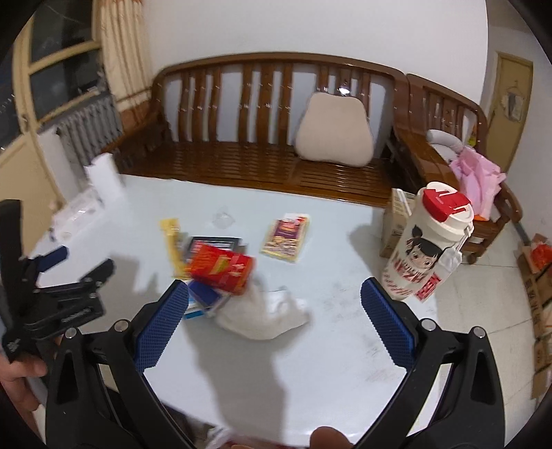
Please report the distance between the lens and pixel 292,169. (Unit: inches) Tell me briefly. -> 39.6 inches.
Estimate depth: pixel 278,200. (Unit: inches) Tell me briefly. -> Roughly 19.3 inches from the viewpoint.
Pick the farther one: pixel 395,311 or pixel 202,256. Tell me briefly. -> Pixel 202,256 sits farther back.
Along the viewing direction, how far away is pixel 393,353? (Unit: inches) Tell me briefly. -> It's about 2.6 inches away.
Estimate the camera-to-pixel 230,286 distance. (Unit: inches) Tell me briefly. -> It's about 10.4 inches away.
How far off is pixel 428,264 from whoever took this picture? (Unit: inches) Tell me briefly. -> Pixel 428,264 sits about 8.5 inches away.
